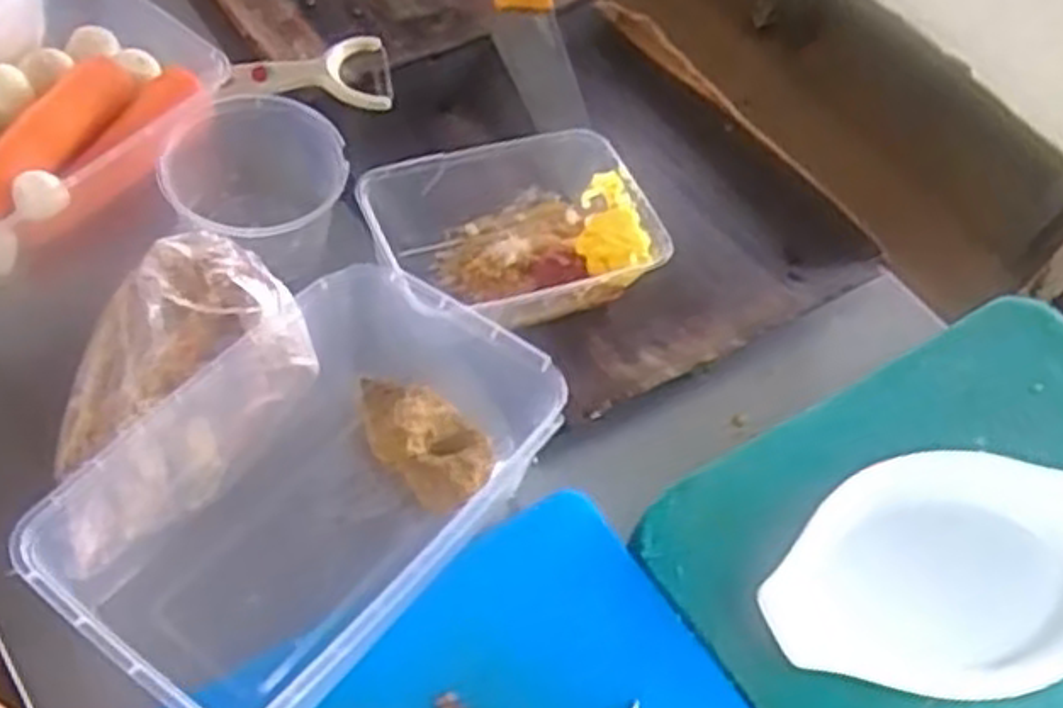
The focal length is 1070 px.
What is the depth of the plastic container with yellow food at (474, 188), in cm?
67.2
